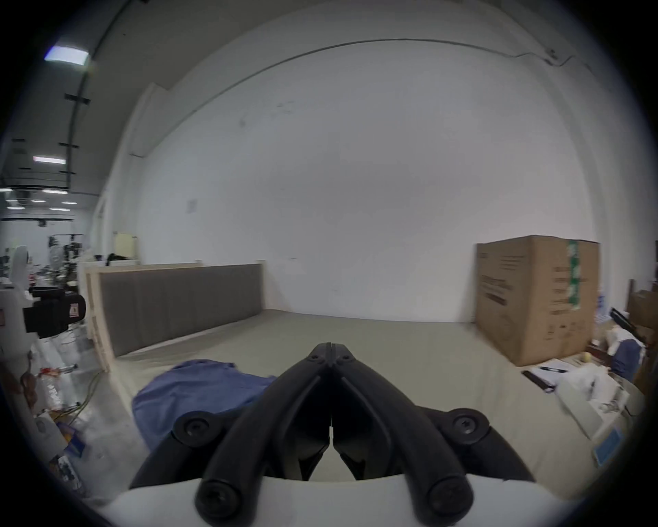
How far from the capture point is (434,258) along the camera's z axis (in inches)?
43.36

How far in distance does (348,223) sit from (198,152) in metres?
2.109

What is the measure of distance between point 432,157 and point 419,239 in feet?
1.892

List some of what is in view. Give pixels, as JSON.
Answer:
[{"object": "large cardboard box", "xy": [534, 295]}]

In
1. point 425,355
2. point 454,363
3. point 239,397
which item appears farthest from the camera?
point 425,355

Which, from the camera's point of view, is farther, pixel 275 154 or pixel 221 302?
pixel 275 154

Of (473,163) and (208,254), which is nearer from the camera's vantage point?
(473,163)

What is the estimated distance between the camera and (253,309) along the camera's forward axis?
1307 mm

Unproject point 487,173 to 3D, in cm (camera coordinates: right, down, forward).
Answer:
(106.9, -60.6, 93.0)

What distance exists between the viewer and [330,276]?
132.4 centimetres

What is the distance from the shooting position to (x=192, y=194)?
5.910 ft

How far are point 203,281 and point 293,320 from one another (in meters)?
0.613

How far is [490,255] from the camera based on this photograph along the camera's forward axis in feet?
2.632

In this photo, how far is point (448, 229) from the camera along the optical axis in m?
1.063

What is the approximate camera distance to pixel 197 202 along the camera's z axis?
1.766m

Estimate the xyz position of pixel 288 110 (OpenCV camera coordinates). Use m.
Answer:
(-0.373, -1.407, 1.404)

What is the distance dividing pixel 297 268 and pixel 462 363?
1167 mm

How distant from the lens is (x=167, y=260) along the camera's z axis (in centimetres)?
202.6
